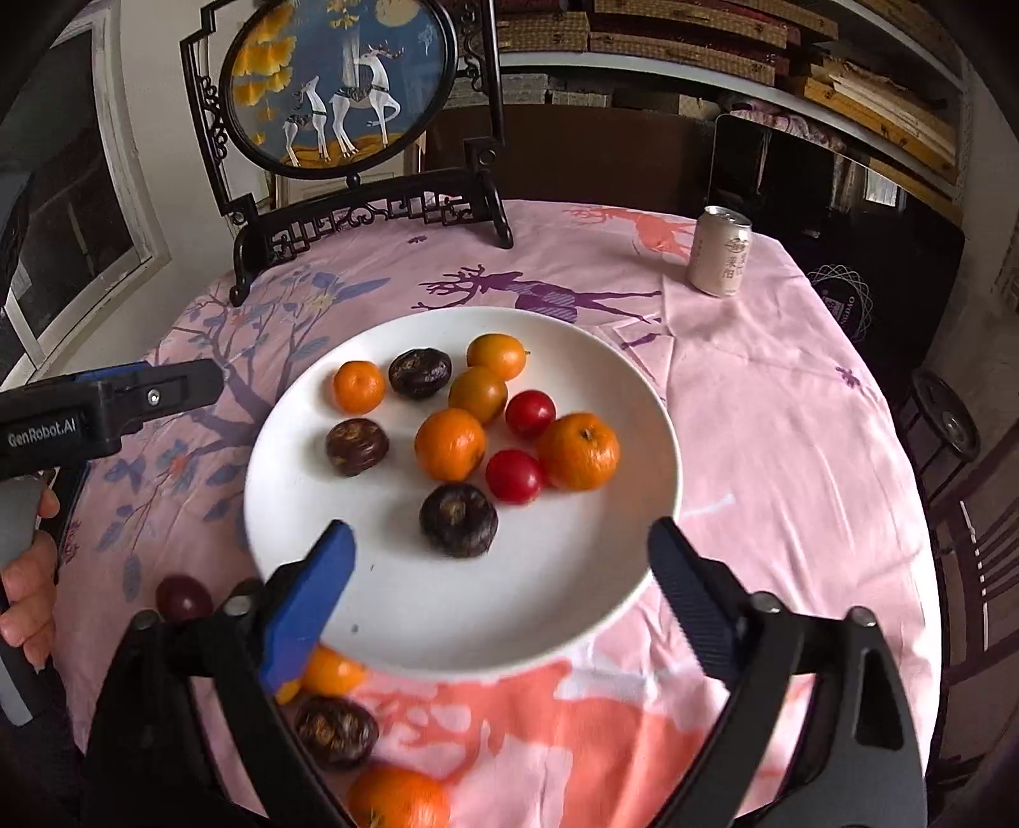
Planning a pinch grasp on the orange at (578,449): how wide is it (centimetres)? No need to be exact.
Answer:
4
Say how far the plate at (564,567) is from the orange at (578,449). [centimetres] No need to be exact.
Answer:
6
